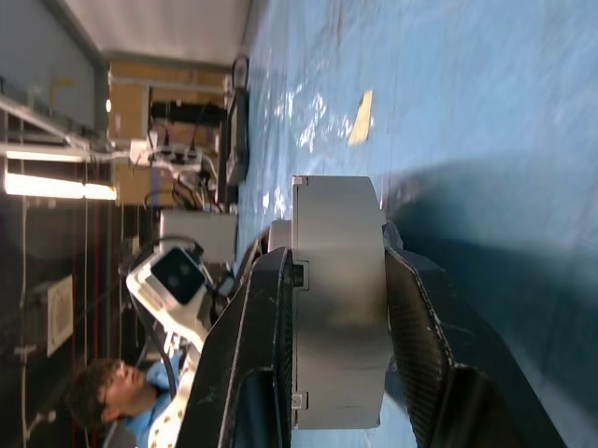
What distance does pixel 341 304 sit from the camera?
0.094m

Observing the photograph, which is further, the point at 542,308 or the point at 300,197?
the point at 300,197

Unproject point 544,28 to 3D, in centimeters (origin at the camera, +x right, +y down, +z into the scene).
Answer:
(5.8, -4.6, 8.5)

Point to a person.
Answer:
(104, 393)

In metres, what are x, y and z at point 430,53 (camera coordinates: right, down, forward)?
(0.048, -0.060, 0.127)

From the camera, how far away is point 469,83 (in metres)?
0.108

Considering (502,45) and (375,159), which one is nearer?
(502,45)

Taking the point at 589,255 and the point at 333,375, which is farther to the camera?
the point at 333,375

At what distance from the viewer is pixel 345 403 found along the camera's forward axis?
0.105 metres

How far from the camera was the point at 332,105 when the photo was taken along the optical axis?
0.741 ft

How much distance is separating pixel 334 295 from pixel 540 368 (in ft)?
0.161

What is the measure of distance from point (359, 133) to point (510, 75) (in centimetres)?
9.6

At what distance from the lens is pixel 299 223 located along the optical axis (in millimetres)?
100

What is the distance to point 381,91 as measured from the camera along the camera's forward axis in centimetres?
16.2

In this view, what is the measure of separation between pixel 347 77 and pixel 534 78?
13.1 cm

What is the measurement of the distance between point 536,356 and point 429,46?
0.339 ft

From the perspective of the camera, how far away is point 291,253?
0.307 feet

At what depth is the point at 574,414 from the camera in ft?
0.248
